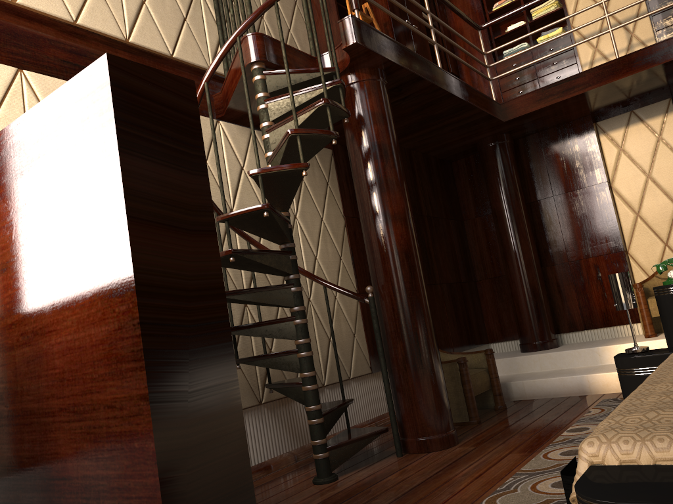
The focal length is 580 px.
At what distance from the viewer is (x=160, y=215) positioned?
1605 mm

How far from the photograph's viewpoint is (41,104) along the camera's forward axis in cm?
179

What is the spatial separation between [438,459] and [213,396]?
170cm

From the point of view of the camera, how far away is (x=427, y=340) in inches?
127

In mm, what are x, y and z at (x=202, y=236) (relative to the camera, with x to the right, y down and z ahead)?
(-393, -45, 1712)

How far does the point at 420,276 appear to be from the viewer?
3.31m

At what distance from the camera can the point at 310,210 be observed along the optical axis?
4.21m

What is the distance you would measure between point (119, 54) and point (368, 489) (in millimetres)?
2651

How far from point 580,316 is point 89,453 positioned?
4.49 m

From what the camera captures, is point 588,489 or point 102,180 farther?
point 102,180

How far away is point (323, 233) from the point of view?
4.27 metres

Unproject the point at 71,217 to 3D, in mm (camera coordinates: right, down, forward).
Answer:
(-763, -99, 1678)

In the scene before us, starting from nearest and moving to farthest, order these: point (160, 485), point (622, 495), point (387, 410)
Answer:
point (622, 495)
point (160, 485)
point (387, 410)

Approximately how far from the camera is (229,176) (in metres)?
3.62

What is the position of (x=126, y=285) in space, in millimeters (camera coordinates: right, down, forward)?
(-545, 86, 1513)

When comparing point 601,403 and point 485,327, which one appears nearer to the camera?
point 601,403

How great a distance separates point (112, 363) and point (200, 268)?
0.35 meters

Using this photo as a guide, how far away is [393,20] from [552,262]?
257 cm

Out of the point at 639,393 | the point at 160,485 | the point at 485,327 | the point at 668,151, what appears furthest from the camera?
the point at 485,327

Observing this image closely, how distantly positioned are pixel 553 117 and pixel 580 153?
0.43 metres

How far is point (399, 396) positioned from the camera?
3.22 m

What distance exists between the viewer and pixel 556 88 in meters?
4.62

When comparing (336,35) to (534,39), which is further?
(534,39)
